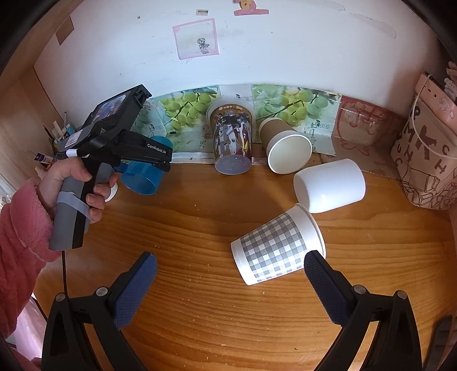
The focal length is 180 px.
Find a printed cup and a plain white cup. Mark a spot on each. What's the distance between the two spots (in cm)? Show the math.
Printed cup: at (230, 118), depth ≈ 25.4 cm
Plain white cup: at (329, 186), depth ≈ 19.3 cm
Offset in the image plane ≈ 16.4 cm
Depth offset = 25.4 − 19.3 = 6.1 cm
Total distance = √(offset in the image plane² + depth offset²) = √(16.4² + 6.1²) = 17.5 cm
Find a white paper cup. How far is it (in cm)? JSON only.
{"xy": [273, 250], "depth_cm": 15.8}
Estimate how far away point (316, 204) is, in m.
0.20
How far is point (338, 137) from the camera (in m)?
0.30
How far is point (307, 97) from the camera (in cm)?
24.4
